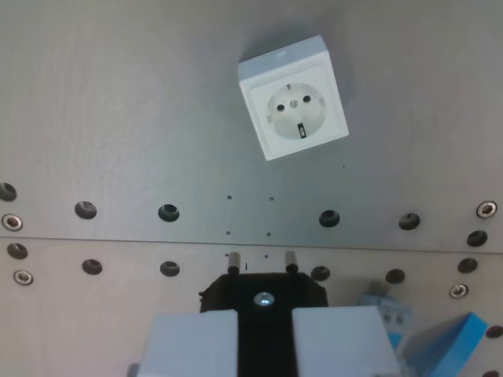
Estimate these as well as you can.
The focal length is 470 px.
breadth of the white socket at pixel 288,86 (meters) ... 0.06
